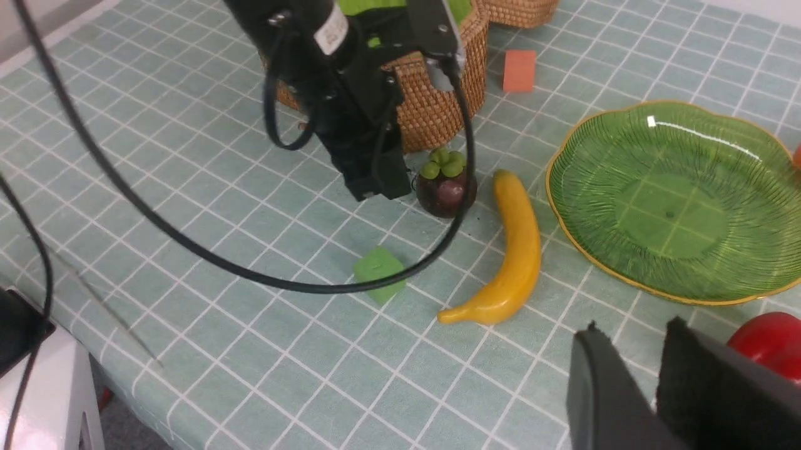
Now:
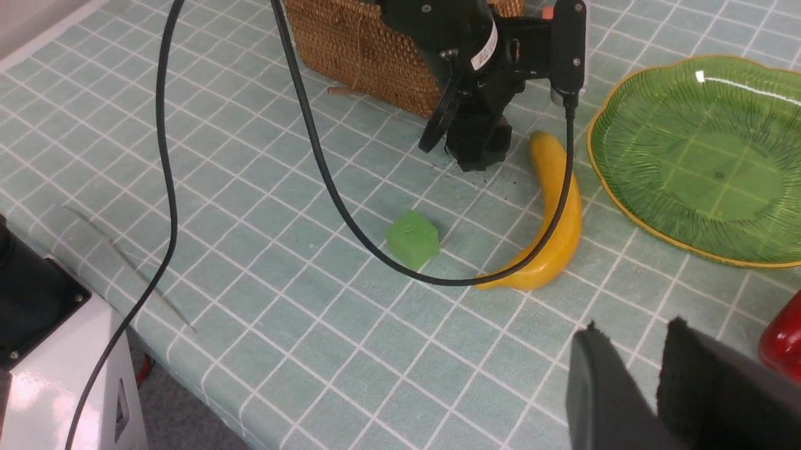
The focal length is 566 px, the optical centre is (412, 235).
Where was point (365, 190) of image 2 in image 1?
[334, 224]
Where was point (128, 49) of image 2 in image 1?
[97, 78]
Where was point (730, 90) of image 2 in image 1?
[680, 134]
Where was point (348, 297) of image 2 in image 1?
[315, 330]
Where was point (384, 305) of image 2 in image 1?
[351, 339]
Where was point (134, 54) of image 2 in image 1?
[103, 83]
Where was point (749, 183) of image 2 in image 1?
[697, 222]
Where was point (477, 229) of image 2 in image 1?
[442, 264]
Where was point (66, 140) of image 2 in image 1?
[32, 169]
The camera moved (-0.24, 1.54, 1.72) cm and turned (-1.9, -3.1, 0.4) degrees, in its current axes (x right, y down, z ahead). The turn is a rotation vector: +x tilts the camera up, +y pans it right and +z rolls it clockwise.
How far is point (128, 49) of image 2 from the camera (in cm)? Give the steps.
Same point in image 1: (97, 78)
Lens distortion: small
Without the rotation = (97, 78) rotated by (1.9, 3.1, -0.4) degrees = (132, 64)
Disparity in y = 64 − 49 = 15 px
Pixels from centre = 64 − 235 = -171 px
Depth = (focal length × move down − pixels from centre × move ahead) ÷ disparity = (566 × 1.54 − (-171) × 1.72) ÷ 15 = (871.64 − (-294.12)) ÷ 15 = 1165.76 ÷ 15 = 77.7 cm
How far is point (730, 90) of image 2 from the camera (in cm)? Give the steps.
Same point in image 1: (680, 134)
Lens distortion: small
Without the rotation = (680, 134) rotated by (1.9, 3.1, -0.4) degrees = (720, 109)
Disparity in y = 109 − 90 = 19 px
Pixels from centre = 109 − 235 = -126 px
Depth = (focal length × move down − pixels from centre × move ahead) ÷ disparity = (566 × 1.54 − (-126) × 1.72) ÷ 19 = (871.64 − (-216.72)) ÷ 19 = 1088.36 ÷ 19 = 57.3 cm
